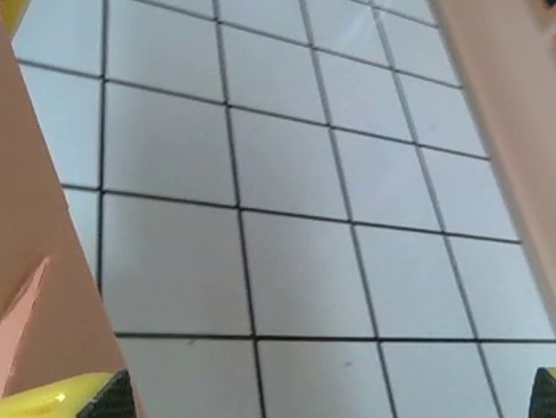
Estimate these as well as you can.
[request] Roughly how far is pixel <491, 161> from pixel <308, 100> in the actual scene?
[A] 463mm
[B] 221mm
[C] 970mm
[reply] B
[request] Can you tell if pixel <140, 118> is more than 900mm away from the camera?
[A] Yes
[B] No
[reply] B
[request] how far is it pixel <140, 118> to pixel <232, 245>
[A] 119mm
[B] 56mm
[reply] A
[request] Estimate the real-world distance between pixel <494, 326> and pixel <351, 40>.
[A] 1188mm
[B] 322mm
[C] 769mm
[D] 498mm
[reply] B
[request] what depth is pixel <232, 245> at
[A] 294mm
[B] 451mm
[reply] B
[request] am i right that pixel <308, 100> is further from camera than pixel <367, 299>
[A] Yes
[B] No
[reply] A
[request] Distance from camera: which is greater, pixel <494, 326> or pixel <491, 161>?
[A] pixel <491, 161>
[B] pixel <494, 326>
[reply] A
